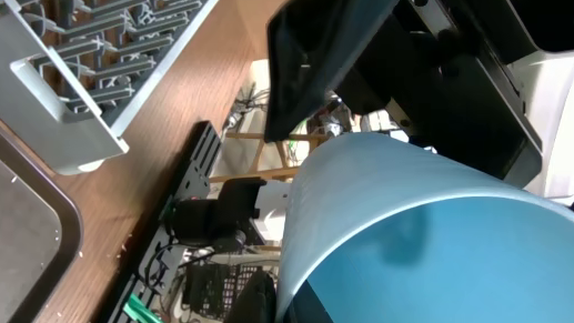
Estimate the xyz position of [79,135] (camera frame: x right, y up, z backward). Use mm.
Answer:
(-192, 24, -324)

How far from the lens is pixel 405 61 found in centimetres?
16.2

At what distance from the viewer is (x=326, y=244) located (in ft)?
0.23

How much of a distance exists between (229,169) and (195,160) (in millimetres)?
1579

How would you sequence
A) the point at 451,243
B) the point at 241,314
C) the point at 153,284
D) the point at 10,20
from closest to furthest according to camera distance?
the point at 241,314
the point at 451,243
the point at 10,20
the point at 153,284

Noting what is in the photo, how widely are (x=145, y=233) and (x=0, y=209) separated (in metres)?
0.19

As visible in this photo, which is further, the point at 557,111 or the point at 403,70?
the point at 557,111

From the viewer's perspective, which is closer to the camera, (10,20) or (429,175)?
(429,175)

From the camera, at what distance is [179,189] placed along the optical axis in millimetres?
526

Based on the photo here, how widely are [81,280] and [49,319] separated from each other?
0.05 metres

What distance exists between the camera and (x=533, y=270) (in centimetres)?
9.9

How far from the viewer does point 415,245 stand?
143 millimetres

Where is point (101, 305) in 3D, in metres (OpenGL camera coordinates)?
(-0.217, -0.169, -0.411)

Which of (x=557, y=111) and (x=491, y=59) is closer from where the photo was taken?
(x=491, y=59)

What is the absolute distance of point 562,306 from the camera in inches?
3.62

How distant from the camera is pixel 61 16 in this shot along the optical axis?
377 mm

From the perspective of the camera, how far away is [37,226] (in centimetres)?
34.3

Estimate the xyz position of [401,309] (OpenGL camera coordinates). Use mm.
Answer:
(41, -53, -130)

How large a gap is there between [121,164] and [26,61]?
194mm

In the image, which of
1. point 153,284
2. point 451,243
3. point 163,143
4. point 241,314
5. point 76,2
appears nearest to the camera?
point 241,314

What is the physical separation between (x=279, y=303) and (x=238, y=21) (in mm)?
854

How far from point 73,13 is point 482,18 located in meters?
0.41

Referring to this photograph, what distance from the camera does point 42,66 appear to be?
0.29 metres
